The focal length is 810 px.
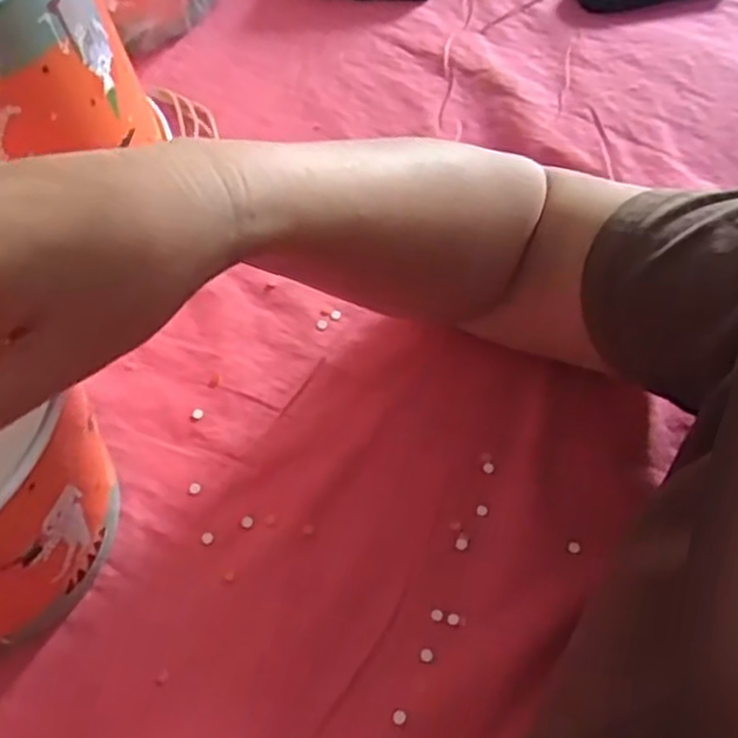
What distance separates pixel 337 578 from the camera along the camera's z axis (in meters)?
0.368

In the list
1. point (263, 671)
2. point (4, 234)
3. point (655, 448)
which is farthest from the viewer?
point (655, 448)

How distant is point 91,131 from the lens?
1.230 ft

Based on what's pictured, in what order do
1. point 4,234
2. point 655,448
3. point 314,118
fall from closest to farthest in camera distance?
point 4,234
point 655,448
point 314,118

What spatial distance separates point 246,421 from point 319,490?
0.052m

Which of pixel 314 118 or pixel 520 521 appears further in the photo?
pixel 314 118

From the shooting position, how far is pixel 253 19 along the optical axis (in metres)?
0.565

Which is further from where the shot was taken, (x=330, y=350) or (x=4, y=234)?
(x=330, y=350)

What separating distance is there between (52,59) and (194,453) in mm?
188

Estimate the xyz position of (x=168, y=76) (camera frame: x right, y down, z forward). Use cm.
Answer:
(-13.2, -19.2, 52.5)

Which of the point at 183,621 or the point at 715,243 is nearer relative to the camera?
the point at 715,243

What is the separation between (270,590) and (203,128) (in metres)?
0.294

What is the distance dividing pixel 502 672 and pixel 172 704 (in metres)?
0.140

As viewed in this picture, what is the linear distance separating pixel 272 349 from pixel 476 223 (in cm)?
13.9

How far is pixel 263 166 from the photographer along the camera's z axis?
0.854 ft

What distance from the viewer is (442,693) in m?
0.343

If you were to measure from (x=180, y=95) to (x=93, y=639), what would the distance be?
335mm

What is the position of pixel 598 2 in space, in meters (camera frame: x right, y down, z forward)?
(0.163, -0.260, 0.567)

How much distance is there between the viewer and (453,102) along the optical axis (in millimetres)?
512

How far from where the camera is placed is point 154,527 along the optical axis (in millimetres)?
379

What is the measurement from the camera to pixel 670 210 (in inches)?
13.15

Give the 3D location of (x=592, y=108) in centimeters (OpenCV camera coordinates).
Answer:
(14.0, -16.4, 50.3)

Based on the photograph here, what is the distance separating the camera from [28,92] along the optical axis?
13.28 inches
